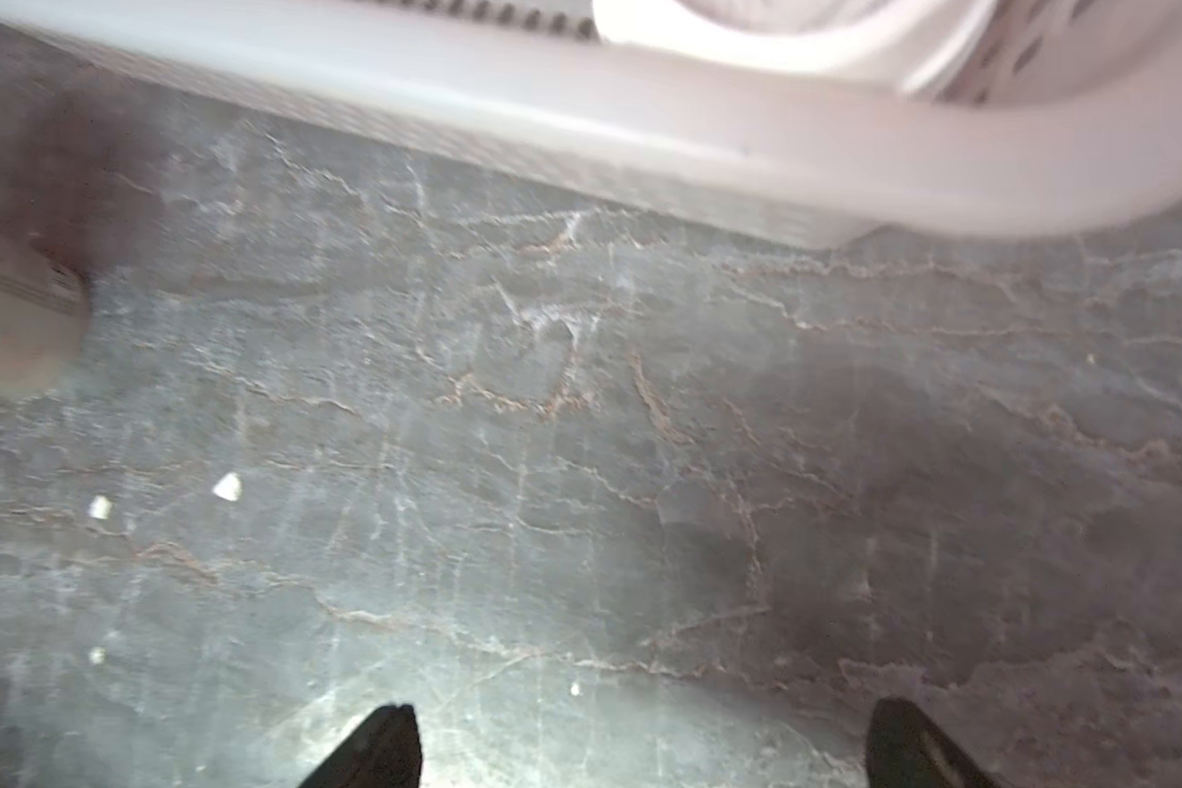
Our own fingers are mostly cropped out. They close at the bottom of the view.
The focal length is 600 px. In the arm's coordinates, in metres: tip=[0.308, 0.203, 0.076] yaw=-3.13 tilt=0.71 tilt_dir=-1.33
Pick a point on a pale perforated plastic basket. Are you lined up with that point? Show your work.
Pale perforated plastic basket: pixel (1171, 17)
Spot straight below the gripper: (685, 663)
Offset right in the image ≈ 0.069 m
Offset up in the image ≈ 0.084 m
Image right, in the arm's axes = (cos(yaw), sin(yaw)) = (cos(-3.13), sin(-3.13)) = (-1.000, -0.012)
Image up, in the arm's axes = (-sin(yaw), cos(yaw)) = (0.012, -1.000)
Move = offset right × image right + offset up × image up = 0.069 × (-1.000, -0.012) + 0.084 × (0.012, -1.000) = (-0.068, -0.085) m
Goal = tip + move = (0.308, 0.203) + (-0.068, -0.085) = (0.240, 0.118) m
Distance to move = √((-0.068)² + (-0.085)²) = 0.109 m
Lined up (within 0.02 m)? 0.109 ≥ 0.02, so no
